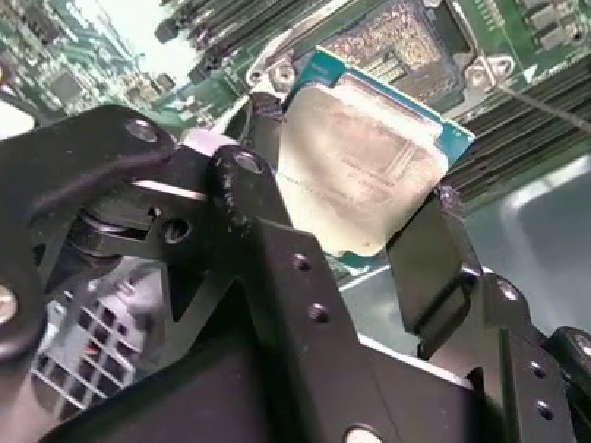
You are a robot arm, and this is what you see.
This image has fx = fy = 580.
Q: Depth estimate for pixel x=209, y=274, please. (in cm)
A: 10.2 centimeters
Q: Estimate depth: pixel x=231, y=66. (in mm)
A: 254 millimeters
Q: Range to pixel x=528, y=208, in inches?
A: 11.0 inches
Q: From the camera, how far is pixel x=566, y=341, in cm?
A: 11.2 centimeters
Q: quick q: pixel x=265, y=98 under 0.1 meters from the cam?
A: nope
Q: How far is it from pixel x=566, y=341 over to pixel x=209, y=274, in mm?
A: 70 millimeters
